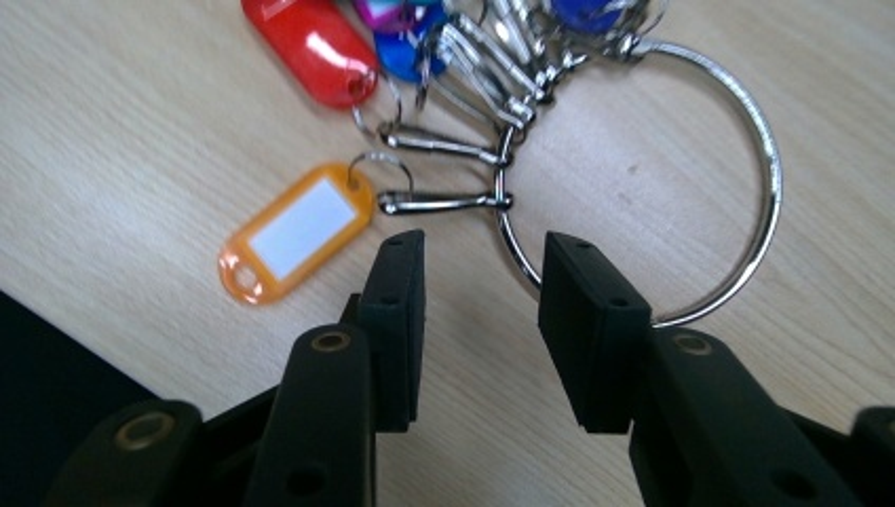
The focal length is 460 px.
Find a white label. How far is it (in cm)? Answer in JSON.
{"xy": [317, 216], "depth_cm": 12.4}
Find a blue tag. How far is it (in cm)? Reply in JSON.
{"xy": [395, 45], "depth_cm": 12.6}
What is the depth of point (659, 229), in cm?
13.9
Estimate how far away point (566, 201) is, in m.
0.136
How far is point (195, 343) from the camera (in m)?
0.126
